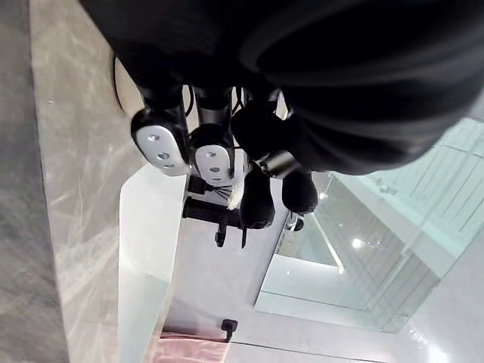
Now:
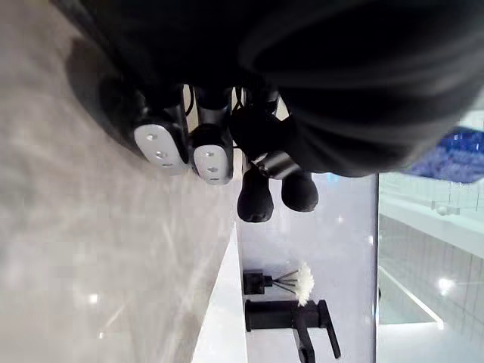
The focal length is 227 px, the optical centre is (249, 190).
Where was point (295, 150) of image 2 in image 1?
on the gripper
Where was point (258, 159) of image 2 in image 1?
on the gripper
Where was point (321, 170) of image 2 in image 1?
on the gripper
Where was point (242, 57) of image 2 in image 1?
on the gripper
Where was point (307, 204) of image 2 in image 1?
on the gripper
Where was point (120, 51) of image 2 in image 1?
on the gripper
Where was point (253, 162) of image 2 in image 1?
on the gripper
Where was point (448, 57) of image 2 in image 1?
on the gripper
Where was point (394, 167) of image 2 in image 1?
on the gripper
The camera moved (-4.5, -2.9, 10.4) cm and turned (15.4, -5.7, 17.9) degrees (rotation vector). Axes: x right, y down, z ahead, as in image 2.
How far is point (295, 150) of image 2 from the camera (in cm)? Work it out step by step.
In image 1: it moves with the camera, so can't triangulate
Depth ~ 7.9 cm
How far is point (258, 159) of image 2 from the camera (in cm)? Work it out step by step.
In image 1: it moves with the camera, so can't triangulate
Depth ~ 9.1 cm
